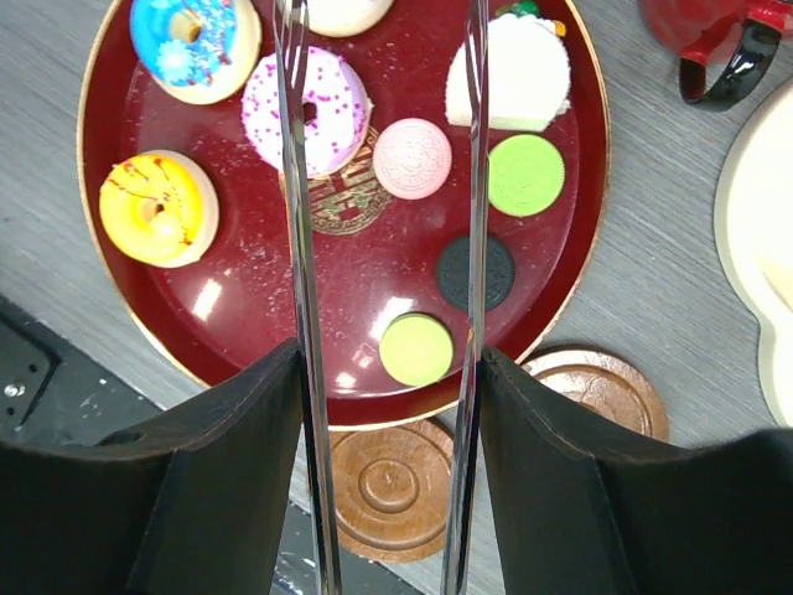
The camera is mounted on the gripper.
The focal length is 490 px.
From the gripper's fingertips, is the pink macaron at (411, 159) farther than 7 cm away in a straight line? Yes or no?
yes
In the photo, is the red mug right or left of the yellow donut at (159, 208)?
right
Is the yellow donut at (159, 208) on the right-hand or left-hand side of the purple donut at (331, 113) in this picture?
left
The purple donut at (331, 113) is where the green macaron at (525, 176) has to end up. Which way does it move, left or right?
left
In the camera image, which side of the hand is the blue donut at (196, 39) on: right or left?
left
